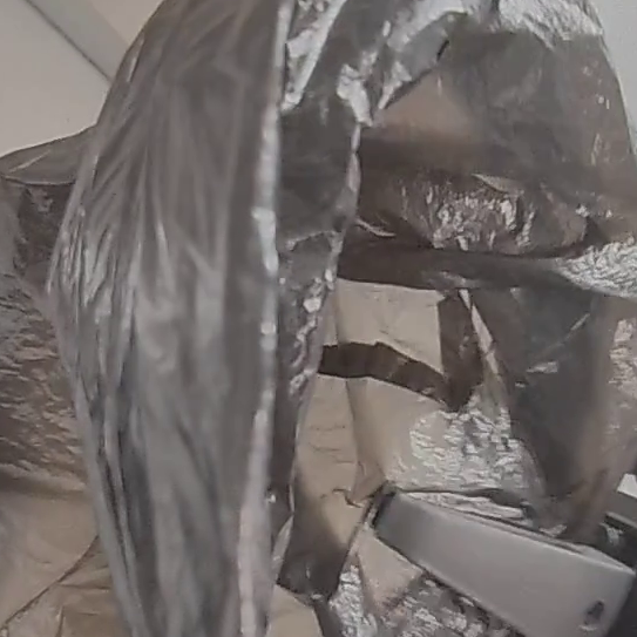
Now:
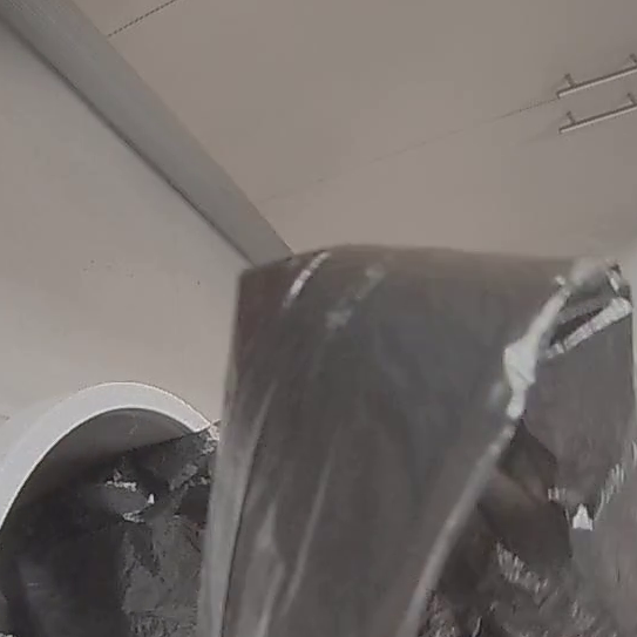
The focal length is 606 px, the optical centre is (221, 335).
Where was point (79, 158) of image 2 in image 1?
out of view
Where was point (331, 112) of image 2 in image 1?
out of view
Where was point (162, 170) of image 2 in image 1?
[36, 4]
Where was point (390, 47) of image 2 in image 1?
out of view
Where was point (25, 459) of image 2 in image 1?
out of view
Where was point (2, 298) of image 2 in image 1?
out of view
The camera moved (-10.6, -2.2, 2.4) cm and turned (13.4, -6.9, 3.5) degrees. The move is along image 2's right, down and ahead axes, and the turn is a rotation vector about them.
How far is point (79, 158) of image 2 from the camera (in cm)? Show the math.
Match in image 1: out of view, so can't triangulate
Estimated depth ≈ 72.9 cm
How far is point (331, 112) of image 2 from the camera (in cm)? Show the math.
Match in image 1: out of view, so can't triangulate
Estimated depth ≈ 75.6 cm
